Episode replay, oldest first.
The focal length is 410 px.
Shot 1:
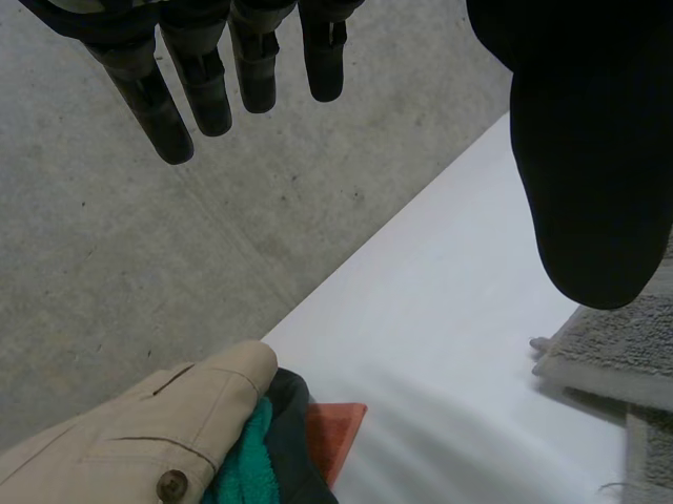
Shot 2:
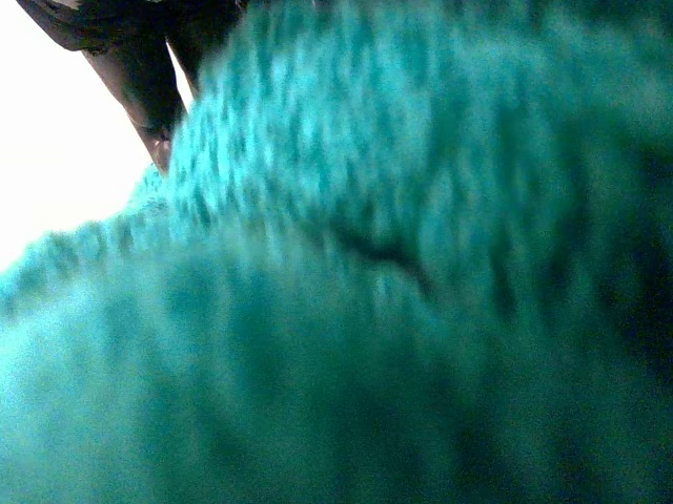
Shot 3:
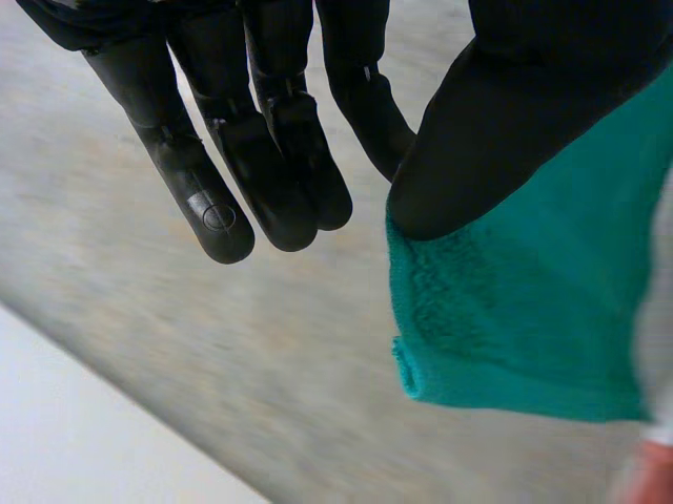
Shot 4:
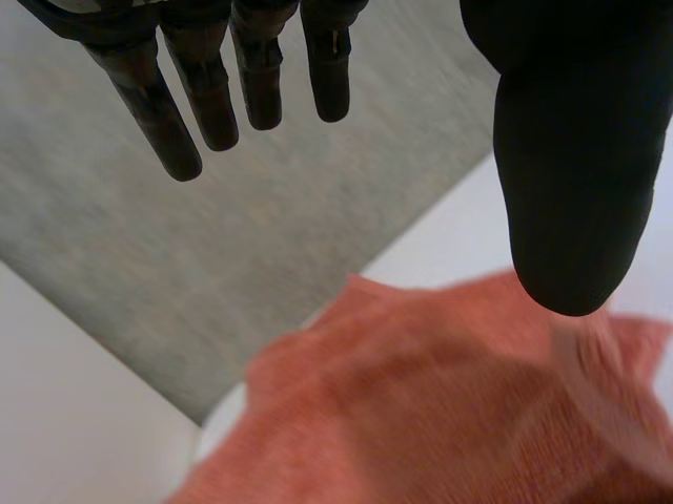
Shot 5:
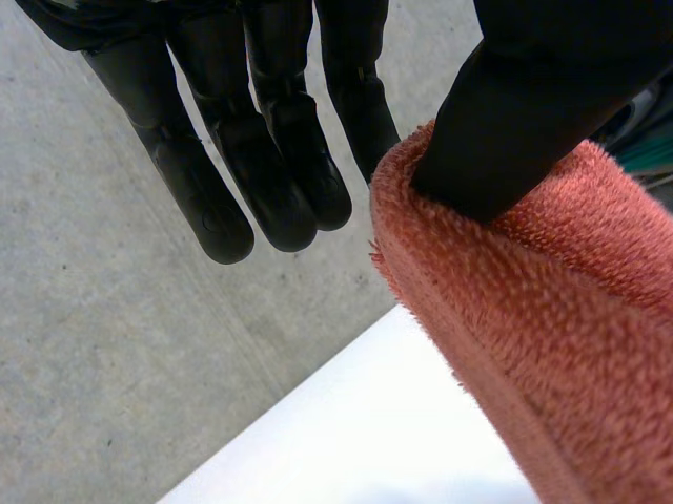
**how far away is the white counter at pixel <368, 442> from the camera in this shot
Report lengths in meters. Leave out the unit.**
0.396

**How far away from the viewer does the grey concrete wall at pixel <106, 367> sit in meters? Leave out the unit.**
0.523

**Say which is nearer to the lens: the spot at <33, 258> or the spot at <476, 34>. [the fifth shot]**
spot at <33, 258>

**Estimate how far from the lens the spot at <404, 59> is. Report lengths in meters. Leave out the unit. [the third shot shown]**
0.532

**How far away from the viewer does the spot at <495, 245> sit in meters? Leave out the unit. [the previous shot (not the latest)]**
0.361

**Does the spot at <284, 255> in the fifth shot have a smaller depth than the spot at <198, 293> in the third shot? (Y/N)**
N

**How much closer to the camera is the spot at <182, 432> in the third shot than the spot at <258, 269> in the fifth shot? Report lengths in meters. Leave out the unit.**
0.096

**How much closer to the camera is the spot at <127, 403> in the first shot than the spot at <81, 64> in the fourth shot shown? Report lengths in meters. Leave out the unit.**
0.169

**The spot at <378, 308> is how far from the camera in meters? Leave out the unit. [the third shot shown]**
0.503

